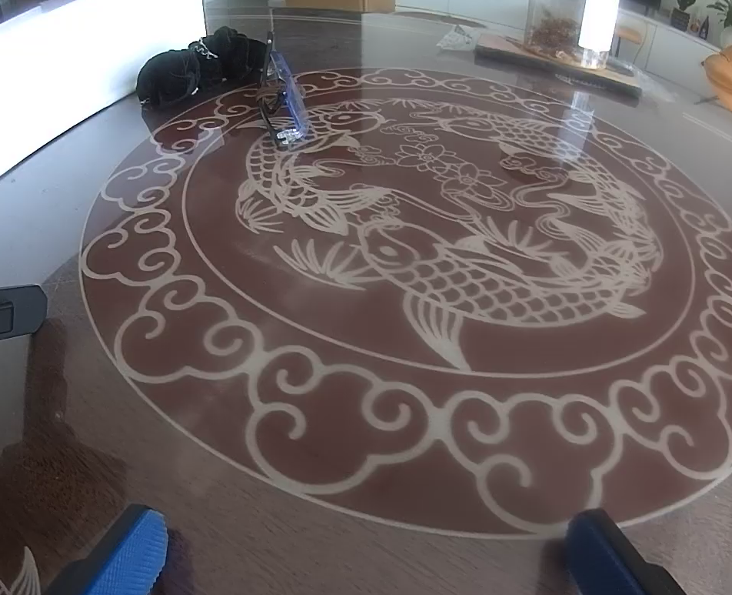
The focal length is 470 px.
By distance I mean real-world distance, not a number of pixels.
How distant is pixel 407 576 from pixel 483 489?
3.1 centimetres

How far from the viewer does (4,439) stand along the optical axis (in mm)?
122

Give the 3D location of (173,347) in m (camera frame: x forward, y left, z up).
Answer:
(0.149, 0.065, -0.015)

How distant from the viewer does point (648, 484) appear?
0.114 meters

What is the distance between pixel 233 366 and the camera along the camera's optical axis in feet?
0.473

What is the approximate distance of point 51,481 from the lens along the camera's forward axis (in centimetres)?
11.3

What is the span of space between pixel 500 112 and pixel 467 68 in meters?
0.101

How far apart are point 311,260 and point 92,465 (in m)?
0.106

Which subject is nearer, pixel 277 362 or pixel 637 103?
pixel 277 362

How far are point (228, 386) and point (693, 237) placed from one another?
0.766 feet

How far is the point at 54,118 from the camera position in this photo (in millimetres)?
286

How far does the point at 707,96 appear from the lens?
6.362 ft

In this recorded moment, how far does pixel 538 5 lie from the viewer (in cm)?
37.0

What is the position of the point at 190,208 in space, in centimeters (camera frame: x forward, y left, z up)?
(20.8, 8.1, 4.3)

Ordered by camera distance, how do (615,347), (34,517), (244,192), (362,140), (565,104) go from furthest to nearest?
(565,104)
(362,140)
(244,192)
(615,347)
(34,517)

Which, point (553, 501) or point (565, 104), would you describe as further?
point (565, 104)

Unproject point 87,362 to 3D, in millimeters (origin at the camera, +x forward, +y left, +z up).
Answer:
(145, 98, -20)

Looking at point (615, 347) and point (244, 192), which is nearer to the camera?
point (615, 347)

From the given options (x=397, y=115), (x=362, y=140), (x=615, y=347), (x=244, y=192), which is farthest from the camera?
(x=397, y=115)

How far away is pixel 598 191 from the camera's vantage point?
22.6 cm

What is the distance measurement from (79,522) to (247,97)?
11.36 inches

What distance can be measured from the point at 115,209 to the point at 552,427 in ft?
0.709

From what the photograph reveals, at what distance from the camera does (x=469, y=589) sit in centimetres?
9.6
